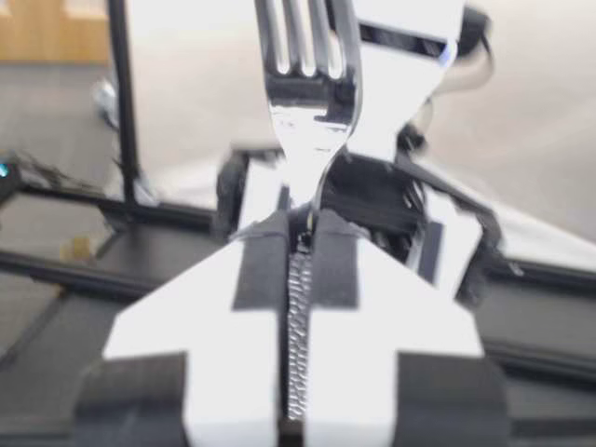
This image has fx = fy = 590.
Prompt: Ranking the spot at [523, 169] and the spot at [42, 15] by distance from the camera, which comes out farther?
A: the spot at [42, 15] B: the spot at [523, 169]
Response: A

Prompt: Report the depth value at the spot at [258, 132].
A: 196 mm B: 93 mm C: 856 mm D: 409 mm
Response: C

Prompt: What's the depth to the spot at [479, 152]?
A: 911 mm B: 484 mm
Response: A

Prompt: How far are the spot at [210, 82] and the spot at [548, 285] from each other?
A: 513 mm B: 245 mm
Response: A

Prompt: camera distance: the spot at [28, 290] less than the spot at [210, 82]?
A: No B: Yes
Response: B

